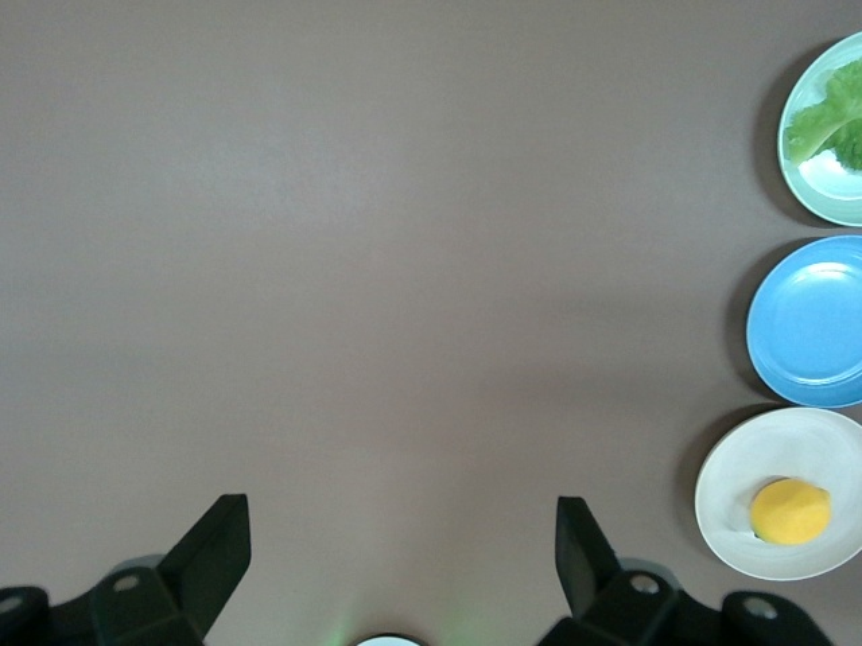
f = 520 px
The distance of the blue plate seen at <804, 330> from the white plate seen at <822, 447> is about 147 mm.
